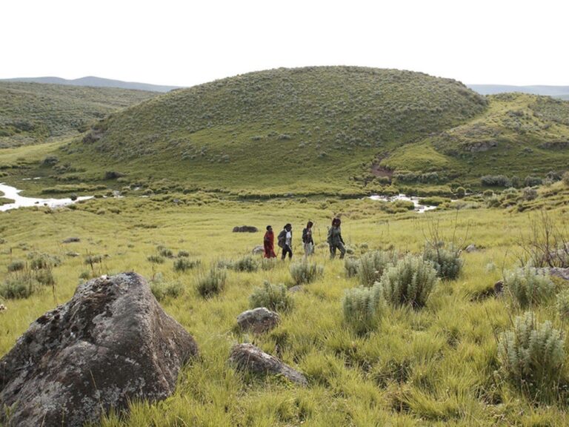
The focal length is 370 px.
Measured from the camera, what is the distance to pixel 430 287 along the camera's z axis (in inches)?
230

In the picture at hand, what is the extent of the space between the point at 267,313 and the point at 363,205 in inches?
1686

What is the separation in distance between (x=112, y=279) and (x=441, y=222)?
24539mm

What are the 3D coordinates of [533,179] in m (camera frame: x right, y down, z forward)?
(36.44, -4.93, 54.59)

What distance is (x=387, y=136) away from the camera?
7700 cm

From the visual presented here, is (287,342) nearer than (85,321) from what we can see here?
No

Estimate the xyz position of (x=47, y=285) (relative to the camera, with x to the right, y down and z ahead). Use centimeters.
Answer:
(-707, 213, 1112)

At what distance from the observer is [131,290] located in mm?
3984

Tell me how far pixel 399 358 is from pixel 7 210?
5292 cm

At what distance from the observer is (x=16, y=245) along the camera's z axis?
88.4 feet

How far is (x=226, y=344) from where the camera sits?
14.9 feet

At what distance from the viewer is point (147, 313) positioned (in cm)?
381

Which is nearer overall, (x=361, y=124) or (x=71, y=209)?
(x=71, y=209)

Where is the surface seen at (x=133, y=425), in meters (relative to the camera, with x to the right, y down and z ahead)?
(-1.27, 1.79, 3.16)

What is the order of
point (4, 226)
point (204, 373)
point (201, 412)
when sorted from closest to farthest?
point (201, 412)
point (204, 373)
point (4, 226)

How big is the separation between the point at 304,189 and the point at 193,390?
54844 millimetres

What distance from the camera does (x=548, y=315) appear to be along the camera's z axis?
14.9 ft

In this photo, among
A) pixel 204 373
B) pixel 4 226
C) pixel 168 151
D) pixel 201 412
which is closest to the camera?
pixel 201 412

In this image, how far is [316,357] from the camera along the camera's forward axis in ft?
14.1

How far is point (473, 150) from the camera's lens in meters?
66.8

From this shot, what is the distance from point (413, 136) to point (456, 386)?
79.1 meters

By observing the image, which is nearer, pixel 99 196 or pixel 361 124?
pixel 99 196

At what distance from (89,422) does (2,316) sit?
5.46 meters
